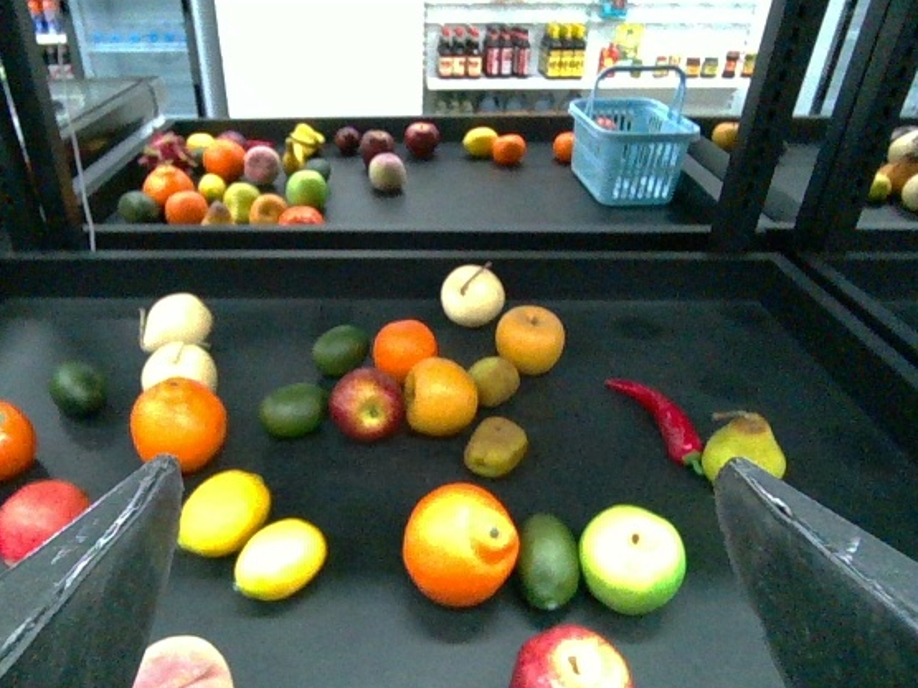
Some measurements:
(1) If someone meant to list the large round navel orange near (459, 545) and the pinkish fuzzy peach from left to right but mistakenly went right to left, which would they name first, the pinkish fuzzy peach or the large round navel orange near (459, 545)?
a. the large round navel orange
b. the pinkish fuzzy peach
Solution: a
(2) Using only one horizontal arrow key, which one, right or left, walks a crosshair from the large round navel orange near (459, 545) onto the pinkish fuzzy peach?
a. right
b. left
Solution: b
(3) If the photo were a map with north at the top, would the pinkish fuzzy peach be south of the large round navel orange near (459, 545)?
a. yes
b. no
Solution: a
